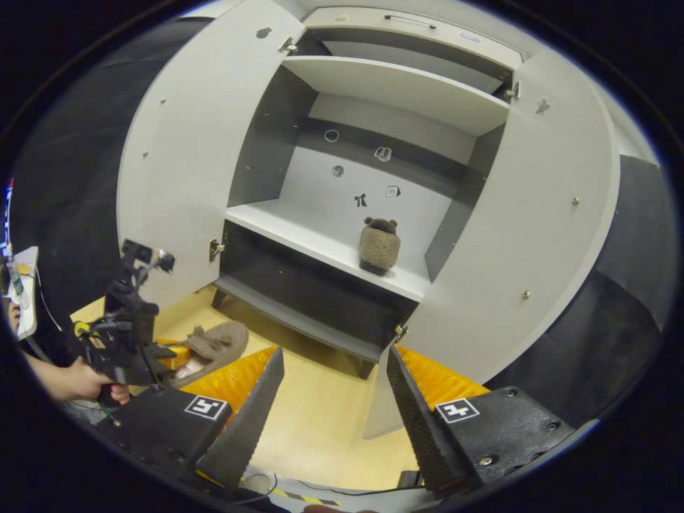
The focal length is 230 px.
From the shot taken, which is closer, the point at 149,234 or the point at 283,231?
the point at 149,234

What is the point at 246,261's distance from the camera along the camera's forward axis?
0.64 meters

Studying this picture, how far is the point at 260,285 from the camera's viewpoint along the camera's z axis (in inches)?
22.51

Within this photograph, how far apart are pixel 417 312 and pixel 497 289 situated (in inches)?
8.50

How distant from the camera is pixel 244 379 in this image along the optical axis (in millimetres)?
94

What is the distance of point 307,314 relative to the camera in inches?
20.88

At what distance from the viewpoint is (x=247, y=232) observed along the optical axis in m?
0.59

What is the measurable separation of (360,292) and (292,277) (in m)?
0.21

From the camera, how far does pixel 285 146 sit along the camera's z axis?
589 millimetres

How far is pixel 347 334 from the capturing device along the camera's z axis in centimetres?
50.4

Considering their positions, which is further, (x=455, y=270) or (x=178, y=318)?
(x=178, y=318)

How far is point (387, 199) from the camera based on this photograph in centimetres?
63.2

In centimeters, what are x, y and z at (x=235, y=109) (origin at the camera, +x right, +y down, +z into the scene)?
(-19.9, -32.0, 31.1)

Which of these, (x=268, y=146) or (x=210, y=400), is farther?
(x=268, y=146)

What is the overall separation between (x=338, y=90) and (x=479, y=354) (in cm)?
76.4

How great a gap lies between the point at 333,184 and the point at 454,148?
38.1 centimetres

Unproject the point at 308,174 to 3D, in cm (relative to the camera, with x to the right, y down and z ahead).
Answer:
(-10.3, -29.5, 67.2)

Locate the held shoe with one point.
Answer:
(217, 342)

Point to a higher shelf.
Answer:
(399,85)
